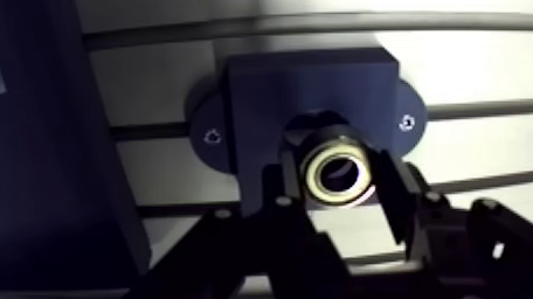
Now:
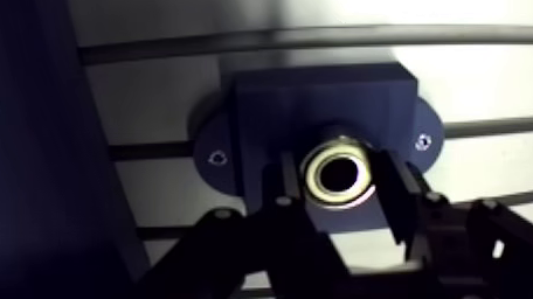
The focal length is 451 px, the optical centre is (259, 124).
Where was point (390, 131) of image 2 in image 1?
[373, 111]
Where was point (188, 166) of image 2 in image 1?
[185, 145]
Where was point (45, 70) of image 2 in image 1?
[50, 56]
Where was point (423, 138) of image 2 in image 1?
[407, 119]
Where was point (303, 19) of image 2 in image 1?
[288, 6]
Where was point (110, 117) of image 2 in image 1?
[111, 99]
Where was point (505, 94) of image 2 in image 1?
[487, 78]
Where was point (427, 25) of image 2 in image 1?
[409, 12]
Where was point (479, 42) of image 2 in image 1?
[461, 28]
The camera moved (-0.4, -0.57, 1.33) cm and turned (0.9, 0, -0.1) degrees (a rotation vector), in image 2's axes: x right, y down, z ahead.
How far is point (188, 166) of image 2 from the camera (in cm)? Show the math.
Same point in image 1: (185, 145)
Lens distortion: small
With the camera's turn undone = (185, 145) rotated by (-0.9, 0, 0.1) degrees = (185, 152)
Disparity in y = 152 - 166 = -14 px
Pixels from centre = 152 - 124 = 28 px
Depth = (focal length * move down - pixels from centre * move ahead) / disparity = (451 * (-0.57) - 28 * 1.33) / (-14) = (-257.07 - 37.24) / (-14) = -294.31 / (-14) = 21.0 cm
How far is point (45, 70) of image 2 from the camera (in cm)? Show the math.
Same point in image 1: (50, 56)
Lens distortion: too large to triangulate
Depth by eye: about 18.6 cm
